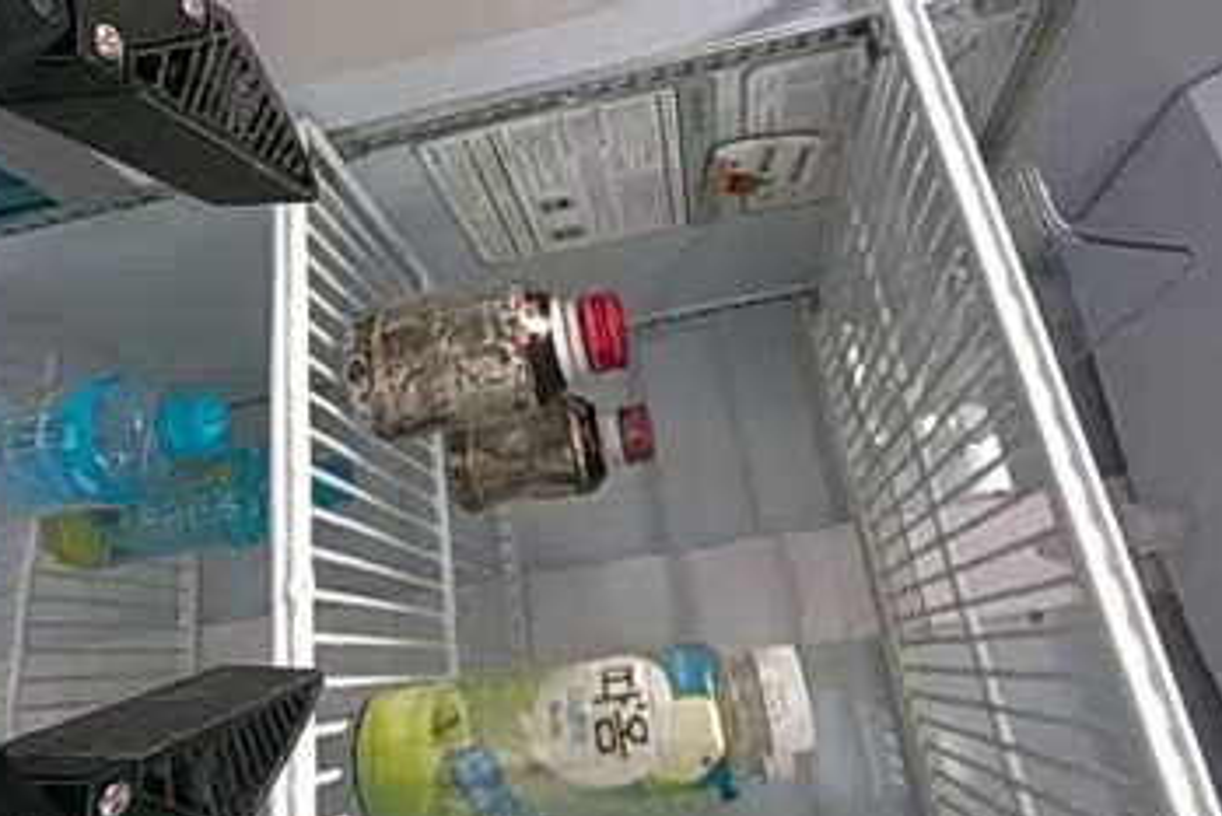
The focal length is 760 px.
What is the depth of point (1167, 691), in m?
0.225
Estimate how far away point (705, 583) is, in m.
0.586
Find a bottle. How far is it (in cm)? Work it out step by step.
Location: (463, 358)
Edges: (347, 377), (624, 331)
Span in pixels = √((624 − 347)² + (377 − 331)²) = 281 px
Real span ≈ 12.8 cm
Distance = focal length × real span ÷ span in pixels = 760 × 12.8 ÷ 281 = 34.6 cm
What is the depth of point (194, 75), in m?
0.124
